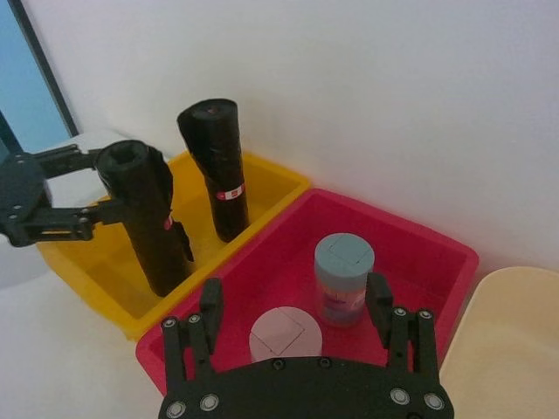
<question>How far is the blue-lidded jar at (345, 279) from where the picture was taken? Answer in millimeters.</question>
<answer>The depth is 270 mm.</answer>
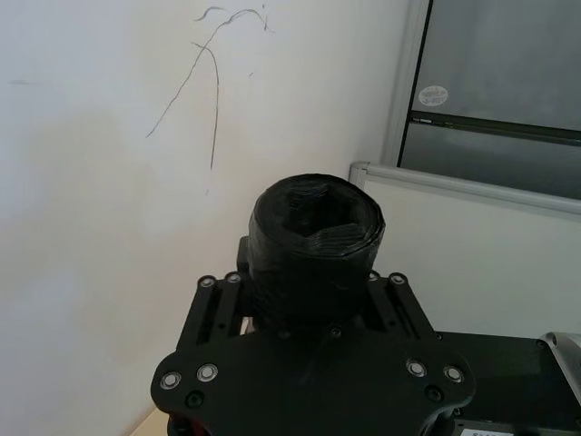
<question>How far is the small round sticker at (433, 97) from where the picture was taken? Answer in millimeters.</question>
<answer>The depth is 966 mm.</answer>
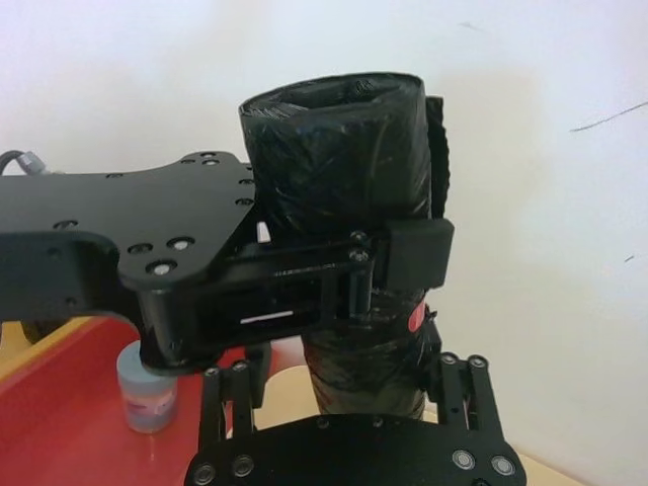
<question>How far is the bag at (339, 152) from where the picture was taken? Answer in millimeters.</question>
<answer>The depth is 85 mm.</answer>
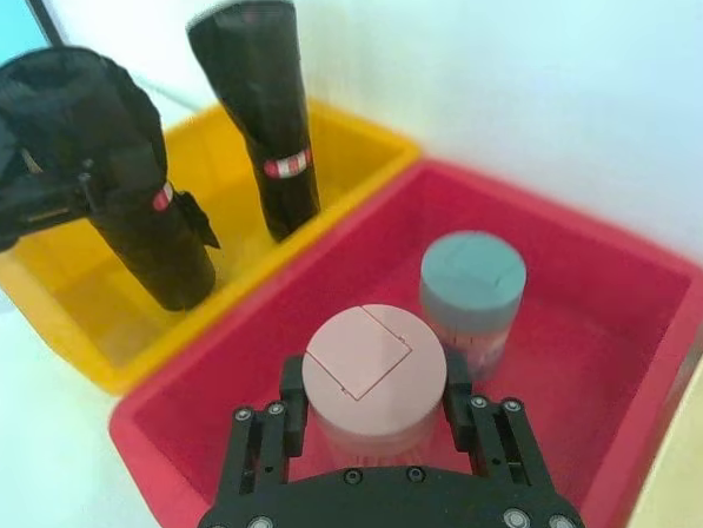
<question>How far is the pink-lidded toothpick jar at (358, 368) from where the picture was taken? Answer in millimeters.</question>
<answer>The depth is 151 mm.</answer>
